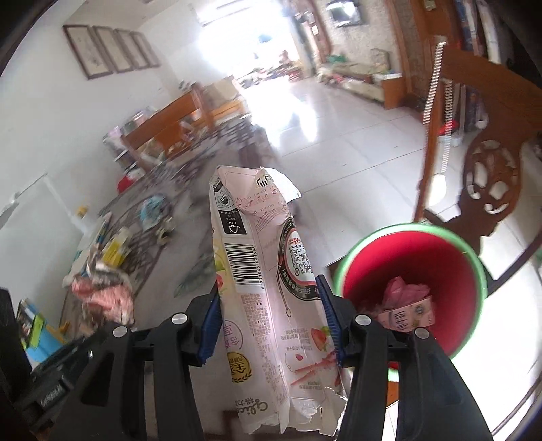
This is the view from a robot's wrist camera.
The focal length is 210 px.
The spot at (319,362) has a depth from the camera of 3.0 in.
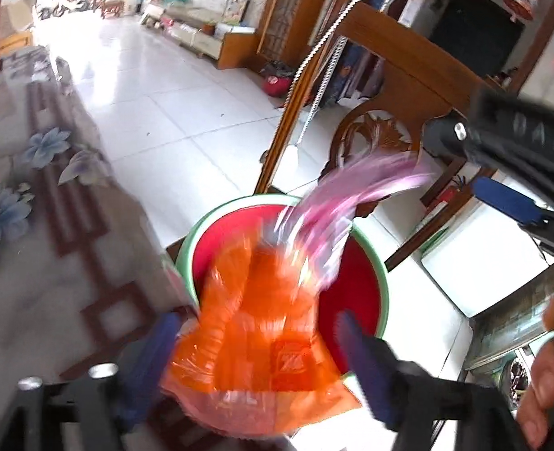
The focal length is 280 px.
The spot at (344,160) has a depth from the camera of 20.5 in.
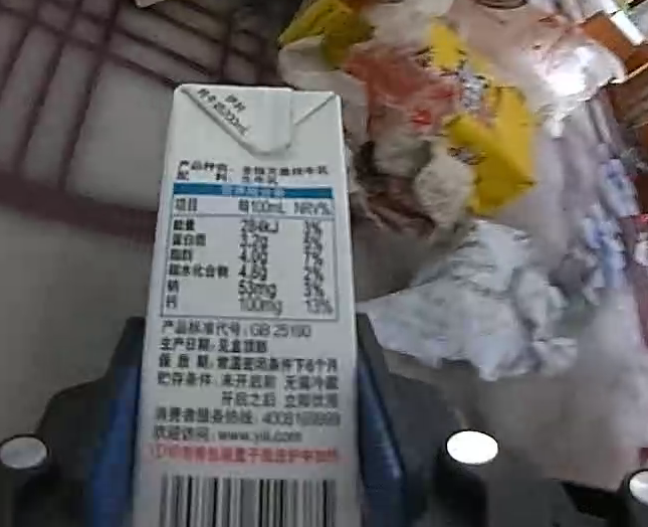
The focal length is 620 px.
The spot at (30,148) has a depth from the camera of 6.6 in.
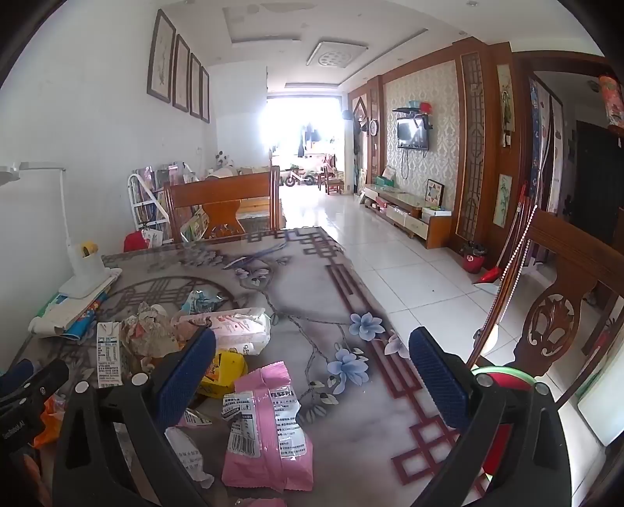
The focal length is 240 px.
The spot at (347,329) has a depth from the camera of 14.2 in.
